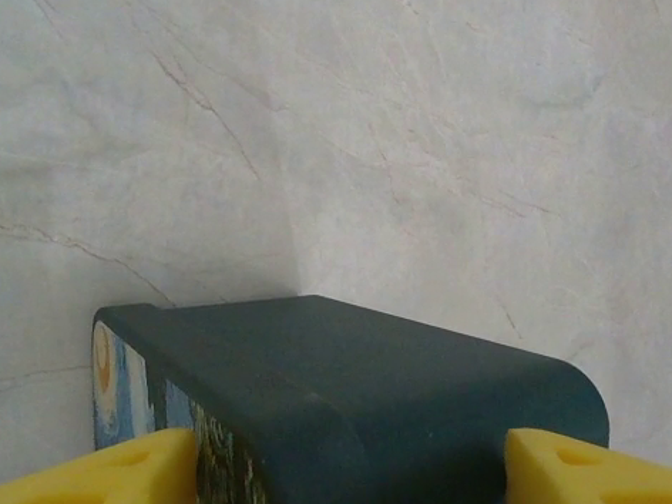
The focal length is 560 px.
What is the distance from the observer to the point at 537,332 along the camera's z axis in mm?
282

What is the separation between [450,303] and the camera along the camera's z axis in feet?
0.822

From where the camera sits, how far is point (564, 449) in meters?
0.081

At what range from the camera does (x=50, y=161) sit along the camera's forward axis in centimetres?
16.6

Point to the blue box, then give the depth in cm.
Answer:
(369,390), 10.1 cm

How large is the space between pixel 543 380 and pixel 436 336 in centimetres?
3.6

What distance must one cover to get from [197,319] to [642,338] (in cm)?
28.4

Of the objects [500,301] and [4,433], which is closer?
[4,433]

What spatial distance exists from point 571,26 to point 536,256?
0.118 m

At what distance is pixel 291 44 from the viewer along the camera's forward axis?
202mm

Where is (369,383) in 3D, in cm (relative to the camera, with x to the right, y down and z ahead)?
(0.6, 2.5, 10.6)

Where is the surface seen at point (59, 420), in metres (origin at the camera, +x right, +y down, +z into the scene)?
(-0.085, 0.052, 0.173)

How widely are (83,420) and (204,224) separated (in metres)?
0.073

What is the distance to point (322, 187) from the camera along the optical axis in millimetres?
213

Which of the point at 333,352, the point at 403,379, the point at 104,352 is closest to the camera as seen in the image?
the point at 403,379

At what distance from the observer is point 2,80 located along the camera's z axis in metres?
0.158

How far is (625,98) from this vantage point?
0.305 metres

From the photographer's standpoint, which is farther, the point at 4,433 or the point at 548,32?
the point at 548,32
